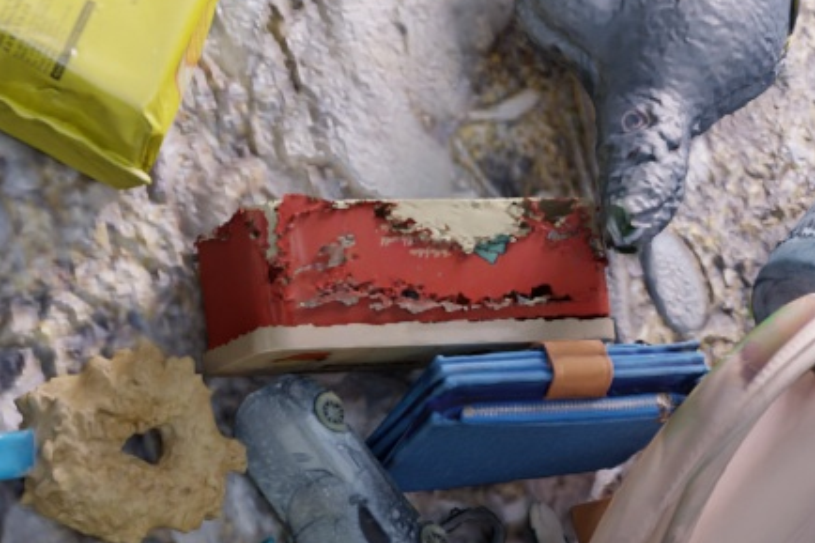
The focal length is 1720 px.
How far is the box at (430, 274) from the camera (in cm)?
74.2
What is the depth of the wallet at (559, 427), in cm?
75.2
